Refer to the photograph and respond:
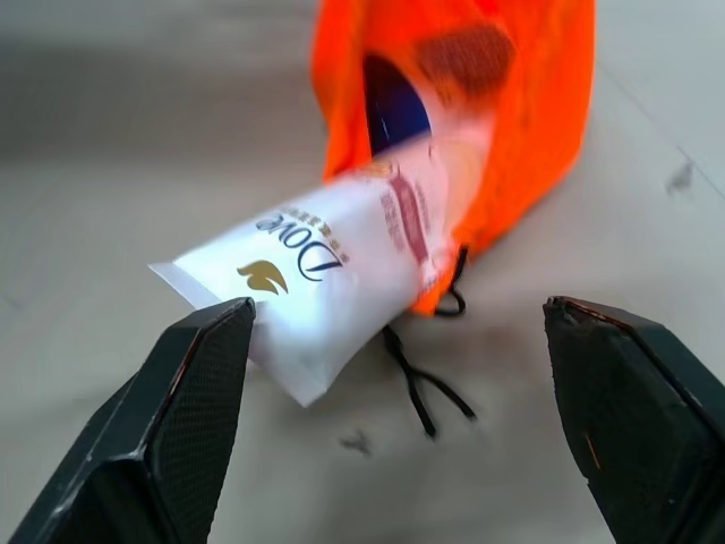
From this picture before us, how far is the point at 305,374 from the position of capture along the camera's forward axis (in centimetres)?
10.5

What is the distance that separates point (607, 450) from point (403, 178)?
100 millimetres

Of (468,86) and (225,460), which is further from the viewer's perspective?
(468,86)

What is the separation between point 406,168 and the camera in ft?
0.499

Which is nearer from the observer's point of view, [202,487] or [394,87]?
[202,487]

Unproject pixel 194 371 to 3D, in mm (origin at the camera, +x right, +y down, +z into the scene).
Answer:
(-26, 15, 69)

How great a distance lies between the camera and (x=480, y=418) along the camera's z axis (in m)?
0.134

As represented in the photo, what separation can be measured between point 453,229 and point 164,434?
11.4 cm

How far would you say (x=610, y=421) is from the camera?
73 mm

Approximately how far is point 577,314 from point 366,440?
0.068 m

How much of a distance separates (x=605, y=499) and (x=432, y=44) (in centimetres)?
15.5

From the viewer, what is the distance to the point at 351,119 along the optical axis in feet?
0.544

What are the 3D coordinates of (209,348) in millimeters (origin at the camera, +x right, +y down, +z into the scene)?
(-25, 13, 74)

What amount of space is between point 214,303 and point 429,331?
7.7 cm

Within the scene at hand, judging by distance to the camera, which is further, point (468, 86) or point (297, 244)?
point (468, 86)

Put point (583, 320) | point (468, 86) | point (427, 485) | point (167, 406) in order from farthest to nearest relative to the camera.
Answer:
1. point (468, 86)
2. point (427, 485)
3. point (583, 320)
4. point (167, 406)

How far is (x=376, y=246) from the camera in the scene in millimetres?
131

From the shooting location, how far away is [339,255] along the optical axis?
4.52 inches

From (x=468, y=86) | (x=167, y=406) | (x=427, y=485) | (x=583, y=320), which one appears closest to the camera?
(x=167, y=406)

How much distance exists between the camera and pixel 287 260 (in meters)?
0.110

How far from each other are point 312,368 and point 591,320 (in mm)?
60

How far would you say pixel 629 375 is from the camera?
0.069m

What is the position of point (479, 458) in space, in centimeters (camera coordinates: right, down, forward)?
(3.4, 5.3, 12.6)
